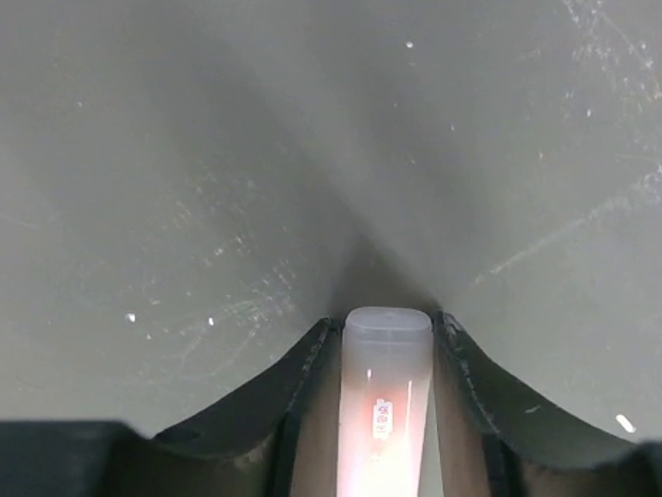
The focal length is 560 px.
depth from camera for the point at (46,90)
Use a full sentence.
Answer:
Seen from the camera, the point at (46,90) lies at a depth of 5 inches.
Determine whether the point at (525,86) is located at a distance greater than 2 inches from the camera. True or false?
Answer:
True.
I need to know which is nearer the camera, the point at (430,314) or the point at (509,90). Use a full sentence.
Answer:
Weighing the point at (430,314) against the point at (509,90) for camera distance, the nearer is the point at (509,90).
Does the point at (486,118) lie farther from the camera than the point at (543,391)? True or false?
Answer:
False.
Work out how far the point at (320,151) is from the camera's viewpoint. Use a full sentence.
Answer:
From the look of it, the point at (320,151) is 5 inches from the camera.
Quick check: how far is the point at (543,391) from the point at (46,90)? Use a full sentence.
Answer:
The vector from the point at (543,391) to the point at (46,90) has a length of 6 inches.
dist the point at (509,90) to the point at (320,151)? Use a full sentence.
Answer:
The distance from the point at (509,90) to the point at (320,151) is 2 inches.
